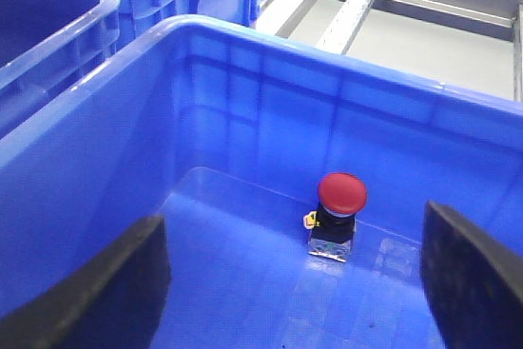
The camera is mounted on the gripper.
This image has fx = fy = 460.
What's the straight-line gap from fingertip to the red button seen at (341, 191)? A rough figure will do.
roughly 0.23 metres
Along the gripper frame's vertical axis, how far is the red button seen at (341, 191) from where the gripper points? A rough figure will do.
0.10 metres down
